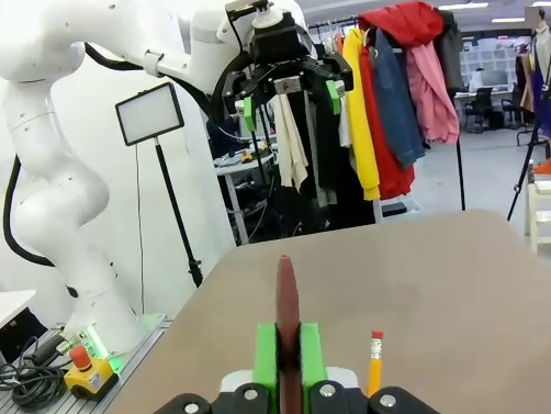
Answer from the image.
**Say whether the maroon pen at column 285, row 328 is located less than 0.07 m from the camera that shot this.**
no

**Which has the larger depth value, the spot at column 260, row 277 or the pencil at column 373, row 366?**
The spot at column 260, row 277.

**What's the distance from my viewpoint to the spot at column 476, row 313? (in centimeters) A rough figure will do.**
Somewhere near 45 cm.

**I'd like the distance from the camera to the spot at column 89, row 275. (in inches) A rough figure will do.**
Around 30 in.

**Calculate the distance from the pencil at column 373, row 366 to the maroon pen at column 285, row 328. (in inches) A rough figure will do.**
Roughly 4 in in a straight line.

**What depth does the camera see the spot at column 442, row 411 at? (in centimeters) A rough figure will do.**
I'd estimate 32 cm.

